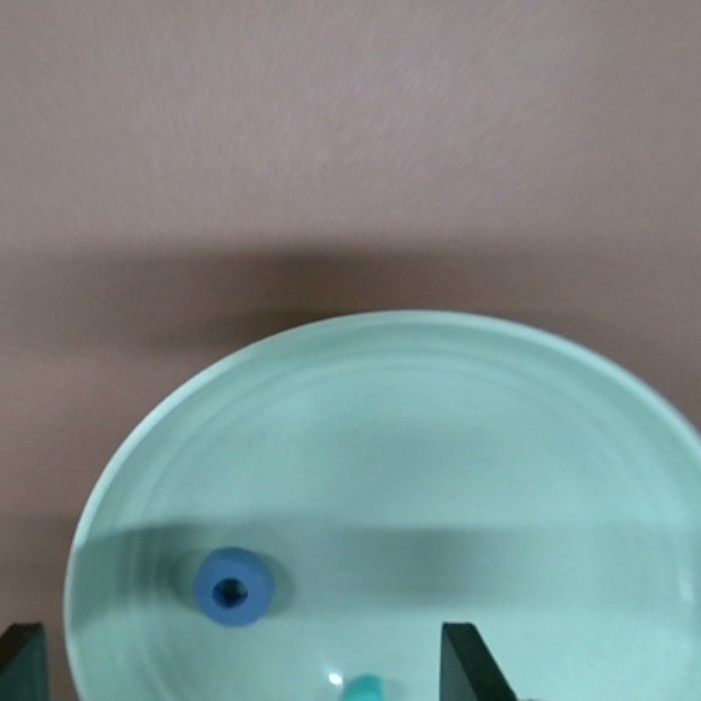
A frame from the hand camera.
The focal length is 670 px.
* **in-hand camera vertical offset from the gripper's centerline to the green plate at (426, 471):** Up by 34 mm
* **the green plate horizontal offset from tool tip:** Right by 51 mm
* **forward gripper travel left to the green plate:** 35 mm
